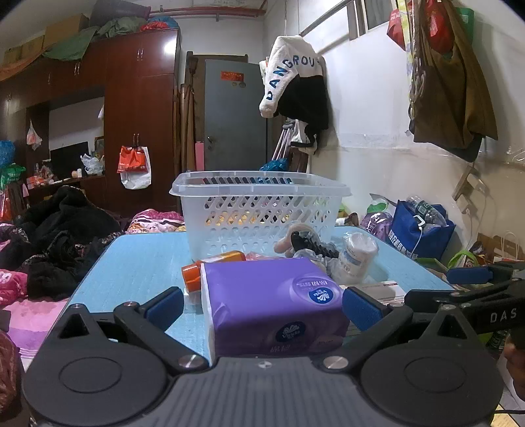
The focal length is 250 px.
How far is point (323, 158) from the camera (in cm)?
159.4
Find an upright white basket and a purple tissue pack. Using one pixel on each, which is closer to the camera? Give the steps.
Upright white basket: at (259, 210), depth ≈ 36.2 cm
Purple tissue pack: at (272, 299), depth ≈ 19.3 cm
Compare the depths: 19.3 < 36.2
Answer: purple tissue pack
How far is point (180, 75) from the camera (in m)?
2.366
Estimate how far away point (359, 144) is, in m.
1.203
